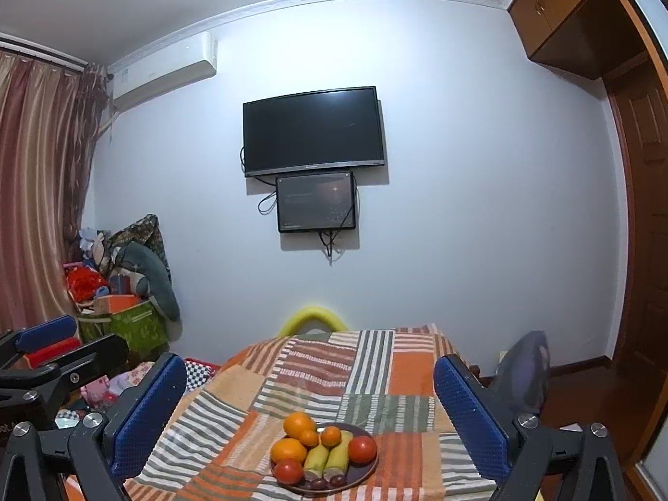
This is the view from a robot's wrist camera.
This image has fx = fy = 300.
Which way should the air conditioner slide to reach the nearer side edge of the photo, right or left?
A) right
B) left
B) left
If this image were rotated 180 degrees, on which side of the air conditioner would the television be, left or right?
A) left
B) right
A) left
